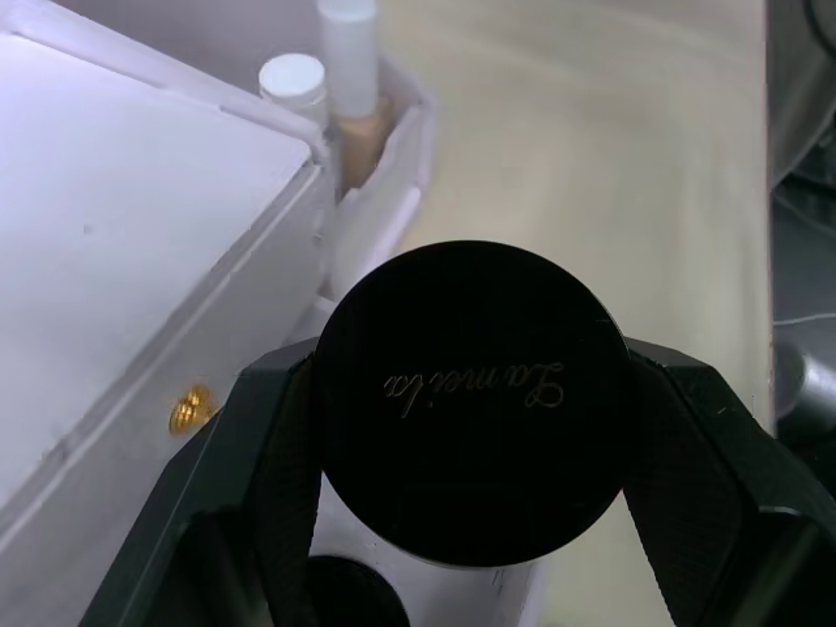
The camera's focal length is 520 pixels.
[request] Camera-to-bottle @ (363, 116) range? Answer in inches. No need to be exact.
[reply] approximately 9 inches
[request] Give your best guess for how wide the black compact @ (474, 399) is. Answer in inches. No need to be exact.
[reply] approximately 2 inches
